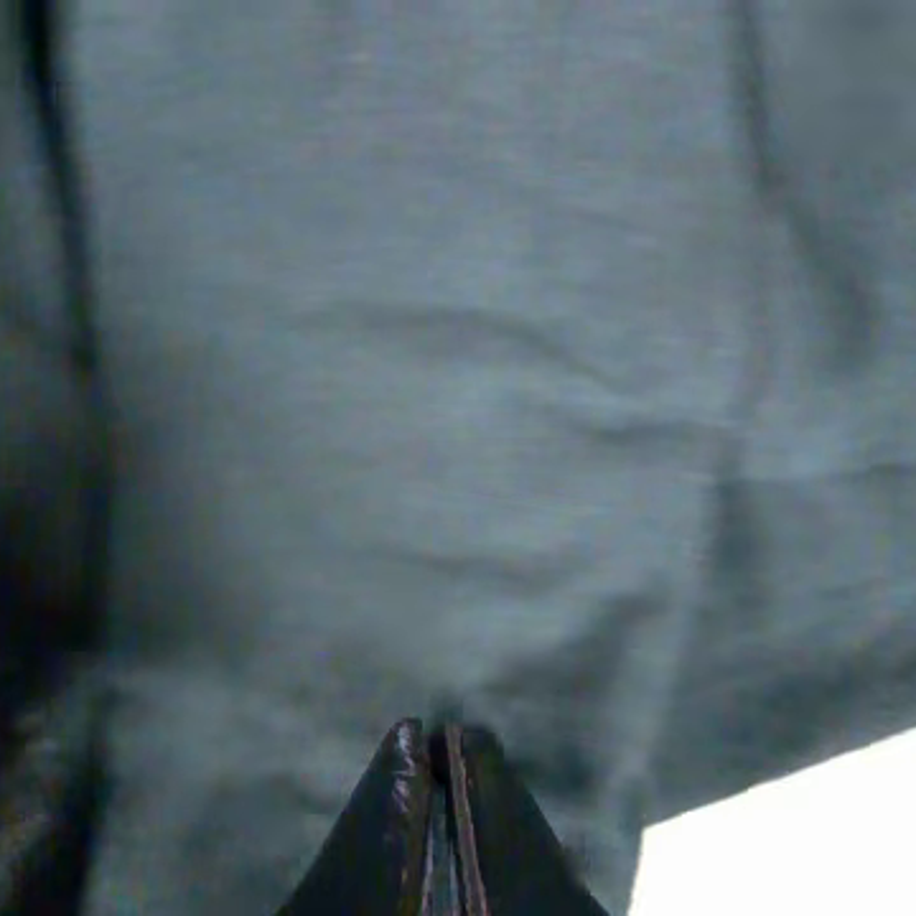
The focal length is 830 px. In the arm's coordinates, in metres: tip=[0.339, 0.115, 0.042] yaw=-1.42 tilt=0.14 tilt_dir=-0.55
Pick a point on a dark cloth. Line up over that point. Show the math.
Dark cloth: at (685, 339)
Where the gripper would land: (437, 626)
Error right in the picture ≈ 0.037 m
Error up in the picture ≈ 0.041 m
Picture right, in the arm's axes = (cos(yaw), sin(yaw)) = (cos(-1.42), sin(-1.42)) = (0.150, -0.989)
Picture up, in the arm's axes = (-sin(yaw), cos(yaw)) = (0.989, 0.150)
Move = error right × picture right + error up × picture up = 0.037 × (0.150, -0.989) + 0.041 × (0.989, 0.150) = (0.046, -0.030) m
Goal = tip + move = (0.339, 0.115) + (0.046, -0.030) = (0.385, 0.085) m
Length of the move = √(0.046² + (-0.030)²) = 0.055 m
Already lined up (within 0.02 m)? 0.055 ≥ 0.02, so no
